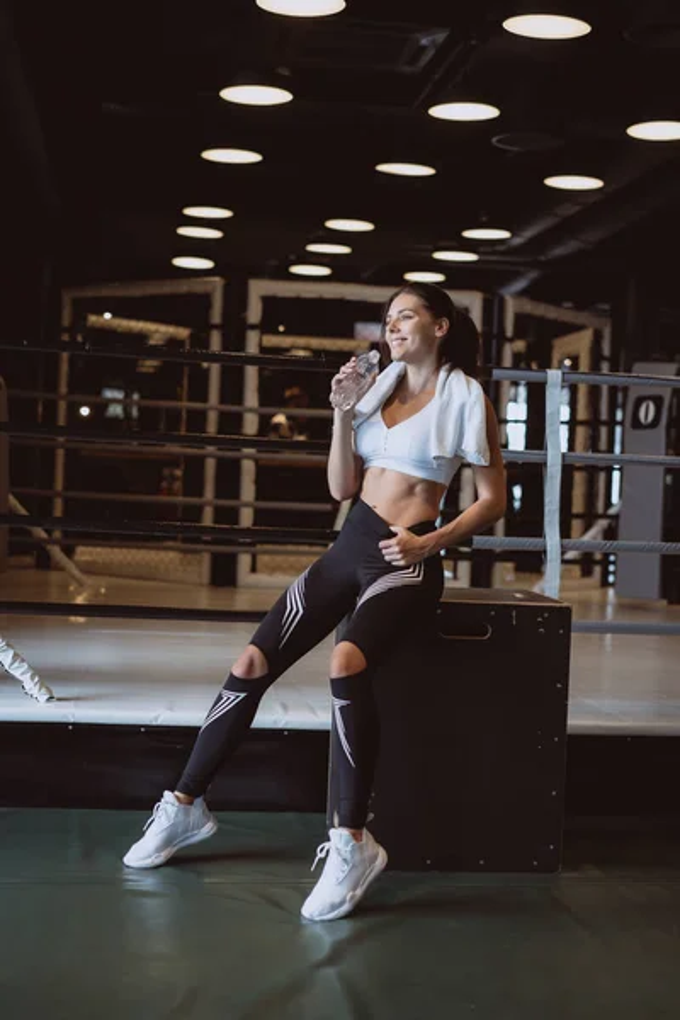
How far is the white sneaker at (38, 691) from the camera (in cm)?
361.7
